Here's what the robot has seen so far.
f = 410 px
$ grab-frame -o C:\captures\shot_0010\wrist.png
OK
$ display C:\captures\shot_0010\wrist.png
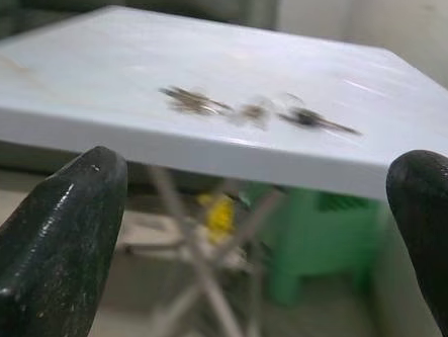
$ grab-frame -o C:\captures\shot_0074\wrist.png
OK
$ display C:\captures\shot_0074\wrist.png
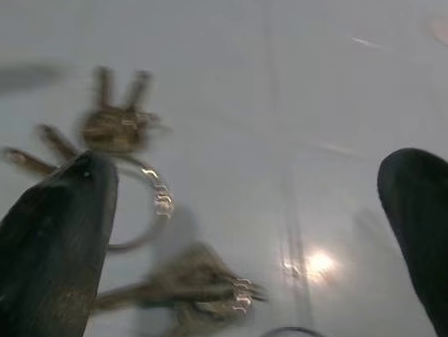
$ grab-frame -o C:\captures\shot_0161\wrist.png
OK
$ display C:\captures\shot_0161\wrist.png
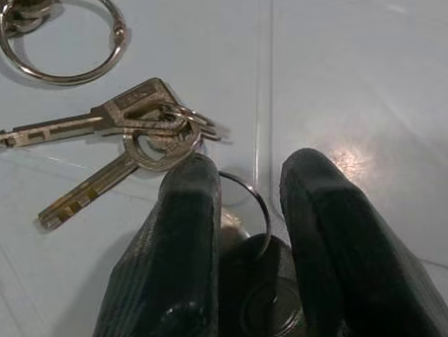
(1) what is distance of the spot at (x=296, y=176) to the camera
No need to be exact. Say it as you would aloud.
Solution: Nine centimetres.
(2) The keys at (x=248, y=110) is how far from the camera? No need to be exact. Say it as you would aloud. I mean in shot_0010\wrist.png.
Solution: Forty-nine centimetres.
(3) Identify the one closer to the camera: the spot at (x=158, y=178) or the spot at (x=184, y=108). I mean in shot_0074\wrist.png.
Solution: The spot at (x=158, y=178).
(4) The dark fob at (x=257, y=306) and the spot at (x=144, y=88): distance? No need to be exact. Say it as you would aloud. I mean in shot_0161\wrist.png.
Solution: Eight centimetres.
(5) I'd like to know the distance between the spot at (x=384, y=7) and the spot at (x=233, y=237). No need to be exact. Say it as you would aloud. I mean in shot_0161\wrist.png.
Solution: Eleven centimetres.
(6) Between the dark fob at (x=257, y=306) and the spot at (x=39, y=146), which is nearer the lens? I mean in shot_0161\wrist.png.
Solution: The dark fob at (x=257, y=306).
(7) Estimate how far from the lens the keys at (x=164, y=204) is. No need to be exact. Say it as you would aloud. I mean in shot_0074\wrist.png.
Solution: Sixteen centimetres.
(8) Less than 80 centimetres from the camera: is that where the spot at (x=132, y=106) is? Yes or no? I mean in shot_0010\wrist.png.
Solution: Yes.
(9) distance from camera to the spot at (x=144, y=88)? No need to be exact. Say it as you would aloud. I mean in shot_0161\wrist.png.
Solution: Thirteen centimetres.
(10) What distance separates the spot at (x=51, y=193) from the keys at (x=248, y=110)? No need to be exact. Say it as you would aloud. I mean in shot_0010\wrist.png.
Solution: Forty-three centimetres.
